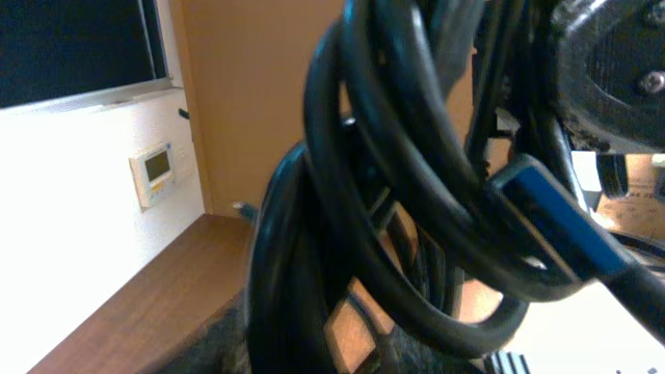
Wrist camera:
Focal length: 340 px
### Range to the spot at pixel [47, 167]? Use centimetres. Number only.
54.8

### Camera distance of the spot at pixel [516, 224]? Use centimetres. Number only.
7.6

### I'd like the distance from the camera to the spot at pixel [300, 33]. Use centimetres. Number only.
79.1

